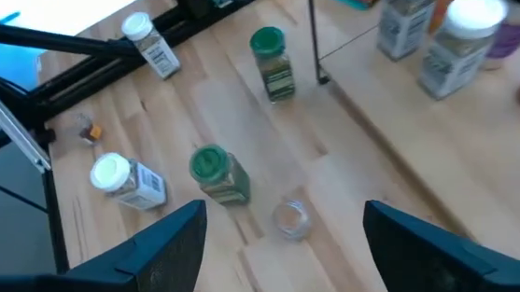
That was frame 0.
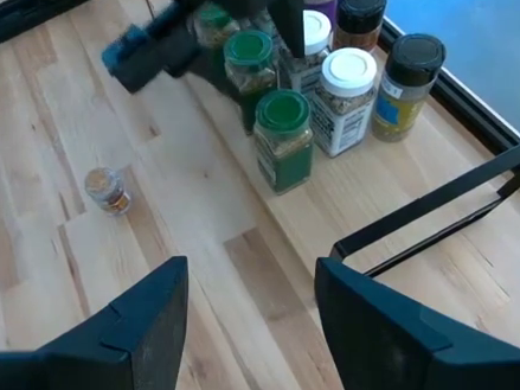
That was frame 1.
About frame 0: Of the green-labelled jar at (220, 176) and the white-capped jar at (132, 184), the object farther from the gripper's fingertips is the white-capped jar.
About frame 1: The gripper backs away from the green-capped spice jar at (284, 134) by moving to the left.
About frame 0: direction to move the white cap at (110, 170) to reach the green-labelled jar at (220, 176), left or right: right
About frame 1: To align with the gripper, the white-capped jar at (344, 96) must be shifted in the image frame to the left.
